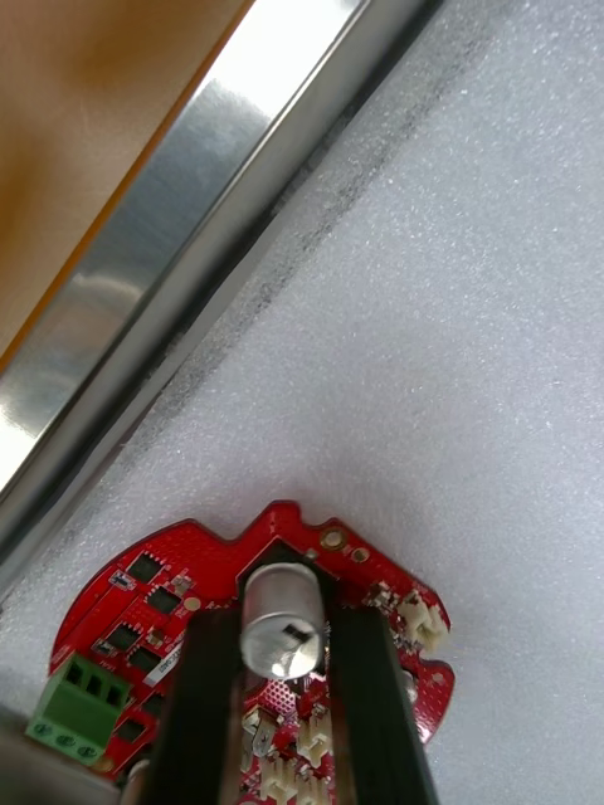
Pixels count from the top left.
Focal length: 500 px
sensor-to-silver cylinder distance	9 centimetres
